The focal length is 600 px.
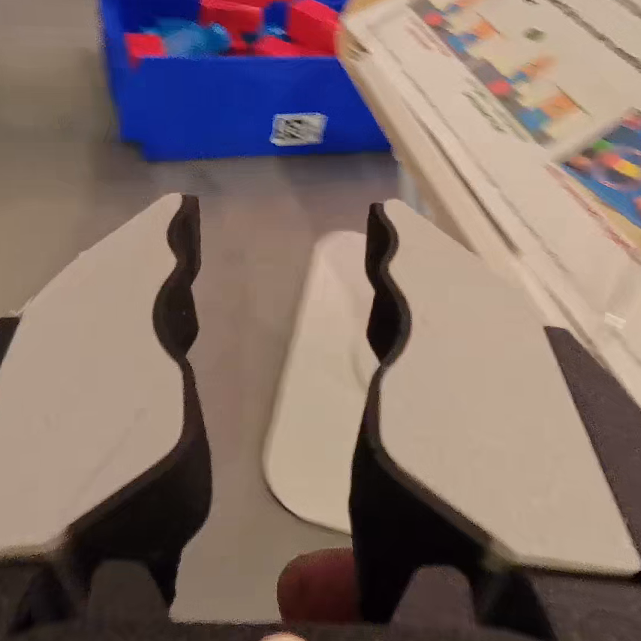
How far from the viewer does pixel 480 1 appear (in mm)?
293

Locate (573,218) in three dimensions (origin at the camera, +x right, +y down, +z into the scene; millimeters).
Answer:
(92, -41, 229)

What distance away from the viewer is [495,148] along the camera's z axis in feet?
0.830

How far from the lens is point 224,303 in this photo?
41.3 centimetres

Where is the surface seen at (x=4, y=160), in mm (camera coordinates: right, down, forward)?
(-252, -130, 447)

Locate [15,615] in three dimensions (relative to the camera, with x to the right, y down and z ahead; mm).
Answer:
(-29, 27, 58)

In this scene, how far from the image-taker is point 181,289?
10.1 cm

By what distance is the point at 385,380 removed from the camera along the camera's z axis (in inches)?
3.31

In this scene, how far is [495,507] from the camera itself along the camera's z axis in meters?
0.071

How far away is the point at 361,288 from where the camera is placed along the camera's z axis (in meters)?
0.441

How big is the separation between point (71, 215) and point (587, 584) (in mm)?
436

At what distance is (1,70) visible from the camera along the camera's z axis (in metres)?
0.514

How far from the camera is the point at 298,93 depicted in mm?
460
